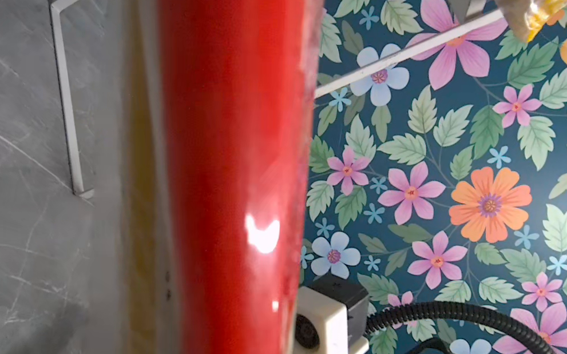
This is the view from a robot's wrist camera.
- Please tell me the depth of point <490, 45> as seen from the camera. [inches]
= 25.4
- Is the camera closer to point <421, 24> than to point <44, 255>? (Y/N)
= N.
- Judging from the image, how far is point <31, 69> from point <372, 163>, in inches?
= 20.5
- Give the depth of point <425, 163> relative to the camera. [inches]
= 26.6
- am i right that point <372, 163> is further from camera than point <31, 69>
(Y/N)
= Y.
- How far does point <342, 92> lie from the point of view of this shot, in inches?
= 26.4
